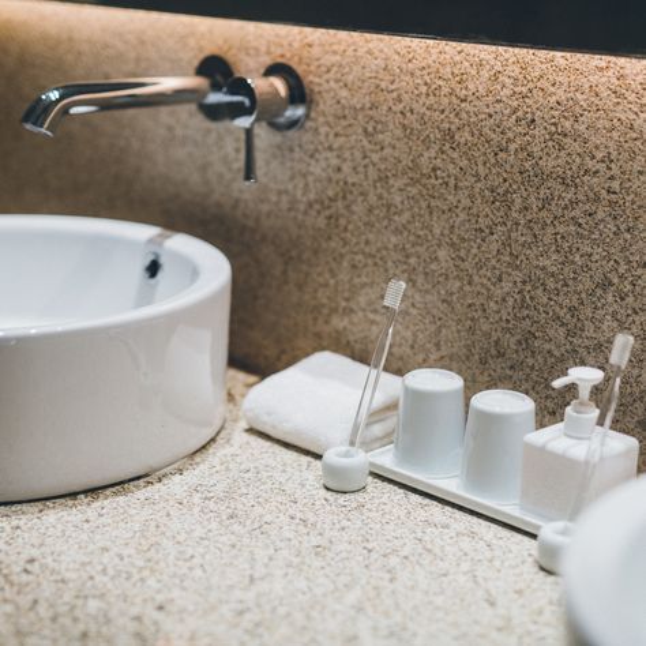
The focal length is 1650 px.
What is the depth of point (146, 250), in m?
1.75
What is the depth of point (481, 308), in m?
1.61
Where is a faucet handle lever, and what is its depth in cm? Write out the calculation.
Location: (250, 157)
Edge pixels: (248, 126), (250, 183)
Span in the image = √((250 − 248)² + (183 − 126)²) = 57 px
Real span ≈ 5.9 cm
Depth = focal length × real span / span in the image = 1650 × 5.9 / 57 = 170.8 cm
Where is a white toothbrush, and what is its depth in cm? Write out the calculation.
Location: (349, 455)
Edge pixels: (341, 491), (401, 281)
Span in the image = √((401 − 341)² + (491 − 281)²) = 218 px
Real span ≈ 20.1 cm
Depth = focal length × real span / span in the image = 1650 × 20.1 / 218 = 152.1 cm
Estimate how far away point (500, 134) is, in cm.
155.6
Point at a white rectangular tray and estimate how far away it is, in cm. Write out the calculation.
Location: (451, 492)
Edge pixels: (368, 458), (540, 528)
Span in the image = √((540 − 368)² + (528 − 458)²) = 186 px
Real span ≈ 17.0 cm
Depth = focal length × real span / span in the image = 1650 × 17.0 / 186 = 150.8 cm
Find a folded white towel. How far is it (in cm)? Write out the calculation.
Location: (322, 404)
Edge pixels: (243, 404), (395, 404)
Span in the image = 395 − 243 = 152 px
Real span ≈ 15.0 cm
Depth = focal length × real span / span in the image = 1650 × 15.0 / 152 = 162.8 cm
